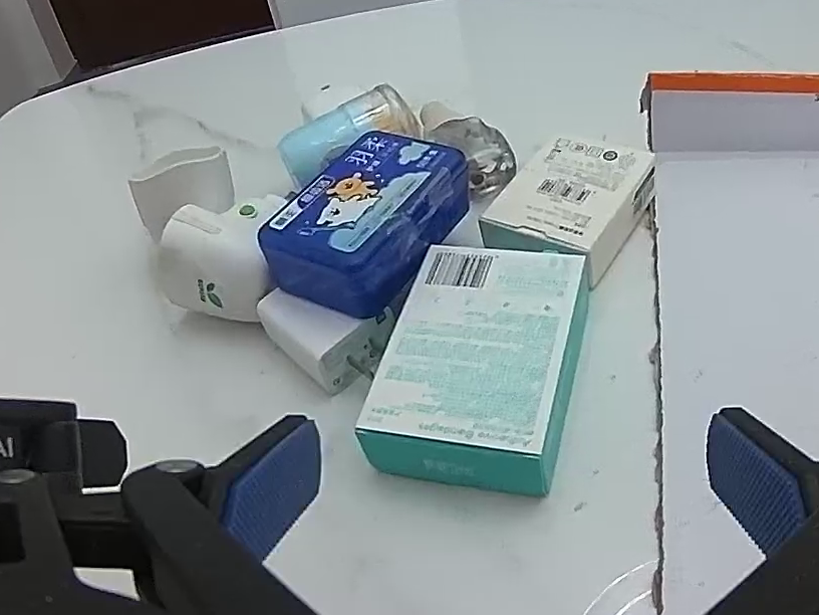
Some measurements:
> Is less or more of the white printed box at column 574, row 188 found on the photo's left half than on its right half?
less
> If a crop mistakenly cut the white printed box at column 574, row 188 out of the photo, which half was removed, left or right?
right
